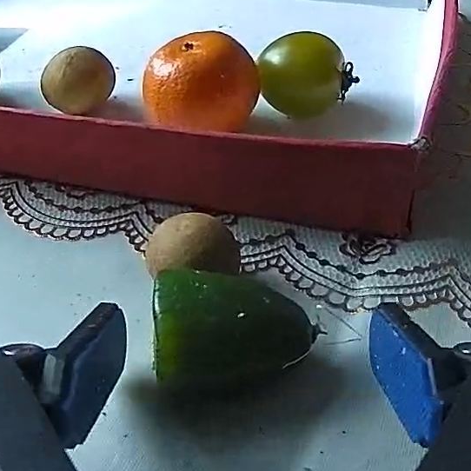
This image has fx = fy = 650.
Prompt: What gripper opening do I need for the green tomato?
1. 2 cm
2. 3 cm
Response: 2. 3 cm

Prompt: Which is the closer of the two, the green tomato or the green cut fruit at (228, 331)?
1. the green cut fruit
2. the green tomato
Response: 1. the green cut fruit

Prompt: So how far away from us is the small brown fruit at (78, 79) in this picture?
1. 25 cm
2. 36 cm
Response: 1. 25 cm

